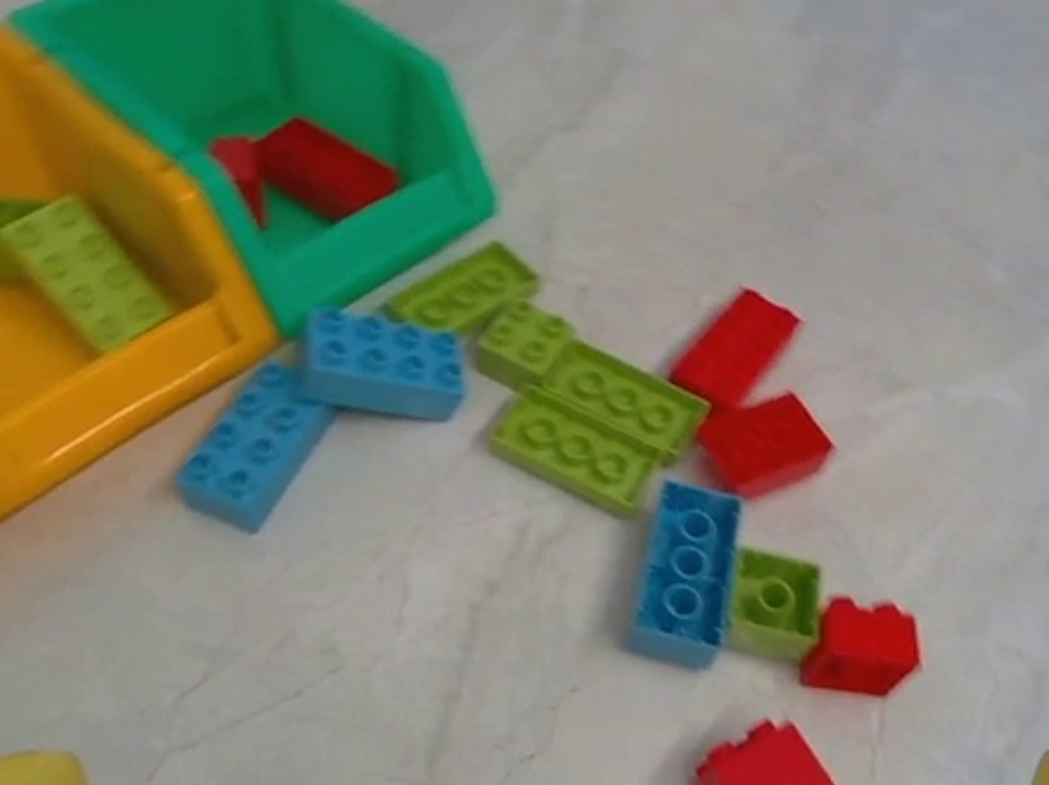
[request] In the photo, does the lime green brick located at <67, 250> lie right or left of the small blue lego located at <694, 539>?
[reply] left
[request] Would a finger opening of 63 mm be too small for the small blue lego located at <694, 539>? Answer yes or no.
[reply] no
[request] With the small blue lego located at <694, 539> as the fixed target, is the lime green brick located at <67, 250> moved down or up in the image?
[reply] down
